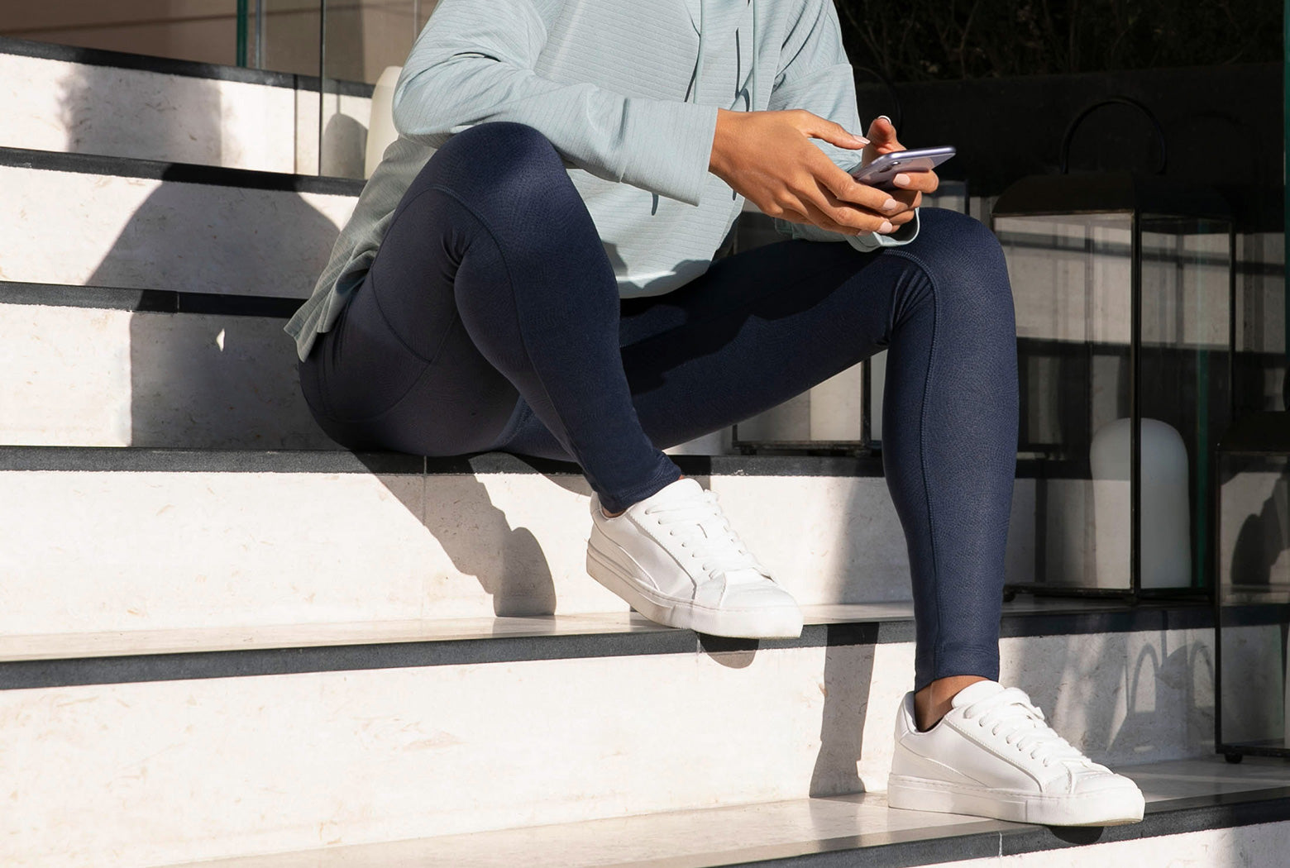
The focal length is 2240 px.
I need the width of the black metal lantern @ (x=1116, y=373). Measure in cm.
28.2 centimeters
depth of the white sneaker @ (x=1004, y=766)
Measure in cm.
217.6 centimeters
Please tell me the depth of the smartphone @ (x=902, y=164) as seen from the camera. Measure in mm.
2165 millimeters
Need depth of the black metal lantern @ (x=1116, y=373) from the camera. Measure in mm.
3011 millimeters
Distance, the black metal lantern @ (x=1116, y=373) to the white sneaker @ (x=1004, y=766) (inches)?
38.2 inches
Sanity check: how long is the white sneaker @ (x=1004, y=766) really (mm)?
246 millimeters
